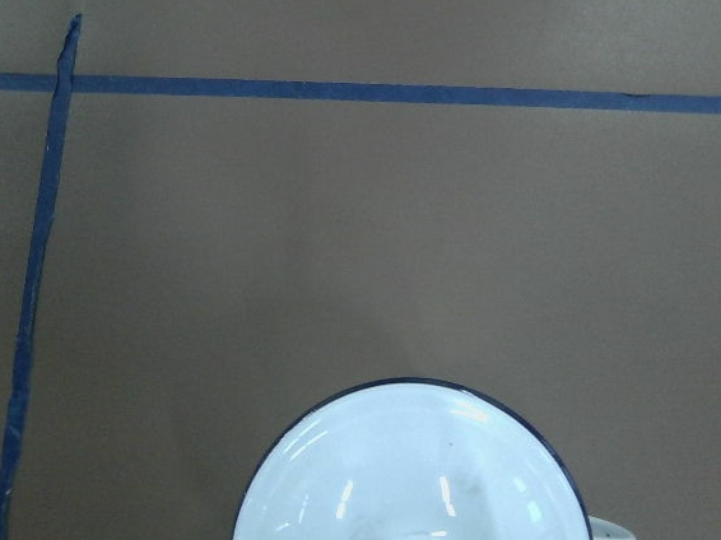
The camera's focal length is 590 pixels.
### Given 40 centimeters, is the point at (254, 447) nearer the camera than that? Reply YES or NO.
YES

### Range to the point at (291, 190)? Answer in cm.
30.8

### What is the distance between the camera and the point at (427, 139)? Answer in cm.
31.0

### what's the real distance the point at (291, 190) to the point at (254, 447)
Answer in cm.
13.0

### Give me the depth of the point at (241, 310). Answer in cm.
29.9

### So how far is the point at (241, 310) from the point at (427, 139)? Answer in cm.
13.0

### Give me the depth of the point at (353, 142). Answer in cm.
31.1

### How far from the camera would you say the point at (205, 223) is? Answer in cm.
30.7

